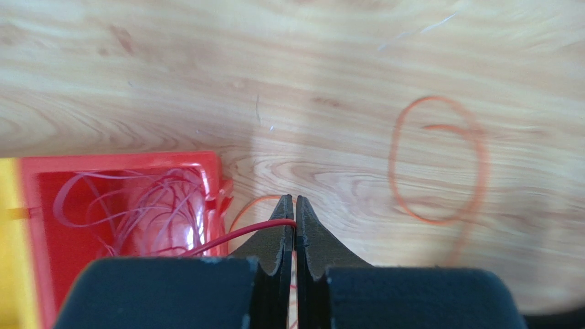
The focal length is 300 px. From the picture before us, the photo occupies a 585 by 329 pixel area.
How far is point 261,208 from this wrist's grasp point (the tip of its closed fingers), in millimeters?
130

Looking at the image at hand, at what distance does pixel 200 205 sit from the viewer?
0.267 metres

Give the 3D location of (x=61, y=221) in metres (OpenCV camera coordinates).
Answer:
(-0.159, 0.037, 0.199)

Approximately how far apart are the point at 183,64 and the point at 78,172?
0.122m

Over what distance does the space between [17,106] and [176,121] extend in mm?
132

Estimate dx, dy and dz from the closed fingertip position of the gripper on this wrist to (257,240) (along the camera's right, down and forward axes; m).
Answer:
(-0.011, 0.003, -0.059)

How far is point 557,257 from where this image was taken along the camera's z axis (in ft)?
0.996

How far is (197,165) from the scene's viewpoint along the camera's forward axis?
188 mm

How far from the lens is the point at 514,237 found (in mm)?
298

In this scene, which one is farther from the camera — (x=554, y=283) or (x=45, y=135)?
(x=554, y=283)

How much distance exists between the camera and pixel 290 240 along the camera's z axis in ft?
0.297

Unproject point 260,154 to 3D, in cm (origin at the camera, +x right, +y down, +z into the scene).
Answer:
(-3.2, -1.1, 26.9)

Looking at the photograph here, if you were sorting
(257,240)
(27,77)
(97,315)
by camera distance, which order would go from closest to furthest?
(97,315) → (257,240) → (27,77)

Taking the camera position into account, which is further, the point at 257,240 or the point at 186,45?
the point at 186,45

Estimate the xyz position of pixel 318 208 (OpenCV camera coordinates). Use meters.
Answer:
(0.020, 0.038, 0.279)

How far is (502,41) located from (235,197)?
288 millimetres

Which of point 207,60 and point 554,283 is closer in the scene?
point 207,60

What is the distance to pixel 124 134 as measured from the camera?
0.258m

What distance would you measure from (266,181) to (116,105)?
145 mm

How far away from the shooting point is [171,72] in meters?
0.256

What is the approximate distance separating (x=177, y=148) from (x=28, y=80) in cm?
13.3

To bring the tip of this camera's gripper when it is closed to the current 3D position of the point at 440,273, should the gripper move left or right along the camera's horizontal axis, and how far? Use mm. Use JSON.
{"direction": "right", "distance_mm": 17}

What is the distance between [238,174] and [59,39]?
0.186 meters

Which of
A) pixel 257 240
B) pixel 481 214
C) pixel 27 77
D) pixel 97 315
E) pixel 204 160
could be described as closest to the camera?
pixel 97 315

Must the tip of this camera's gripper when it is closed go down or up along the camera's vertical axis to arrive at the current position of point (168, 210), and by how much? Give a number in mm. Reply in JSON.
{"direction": "down", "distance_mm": 20}

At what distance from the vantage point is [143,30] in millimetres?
250

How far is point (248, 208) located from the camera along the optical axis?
0.273 m
